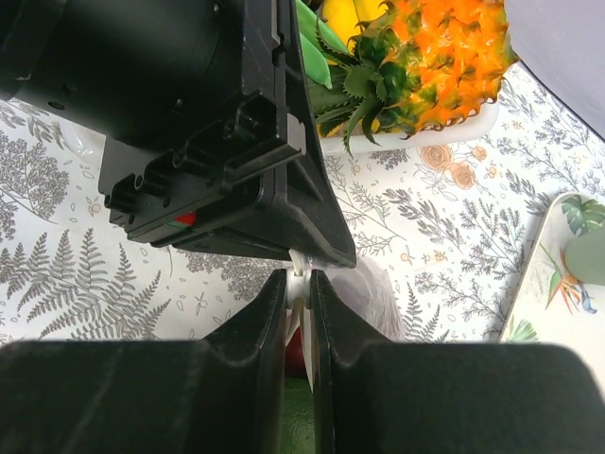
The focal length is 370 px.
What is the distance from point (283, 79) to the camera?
116 millimetres

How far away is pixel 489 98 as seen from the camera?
0.876 feet

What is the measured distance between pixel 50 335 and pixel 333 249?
0.293m

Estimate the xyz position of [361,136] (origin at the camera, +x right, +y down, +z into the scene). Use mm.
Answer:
(46, -73, 289)

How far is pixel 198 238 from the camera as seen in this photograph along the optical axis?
12.9 cm

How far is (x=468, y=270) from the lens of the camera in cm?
41.1

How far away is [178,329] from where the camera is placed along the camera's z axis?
0.338 meters

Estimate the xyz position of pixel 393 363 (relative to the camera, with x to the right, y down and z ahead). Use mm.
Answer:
(8, 12, 34)

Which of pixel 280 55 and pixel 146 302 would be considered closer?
pixel 280 55

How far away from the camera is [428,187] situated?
416mm

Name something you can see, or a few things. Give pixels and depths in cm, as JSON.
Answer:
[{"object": "pineapple", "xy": [444, 47], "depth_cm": 23.7}]

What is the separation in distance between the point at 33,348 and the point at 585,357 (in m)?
0.534

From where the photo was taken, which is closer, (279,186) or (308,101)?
(279,186)

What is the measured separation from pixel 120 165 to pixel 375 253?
304 mm

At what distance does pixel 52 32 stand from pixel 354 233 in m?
0.331

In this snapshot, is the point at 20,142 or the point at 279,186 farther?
the point at 20,142

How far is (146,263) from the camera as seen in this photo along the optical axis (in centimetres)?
34.1

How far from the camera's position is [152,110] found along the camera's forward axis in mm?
100
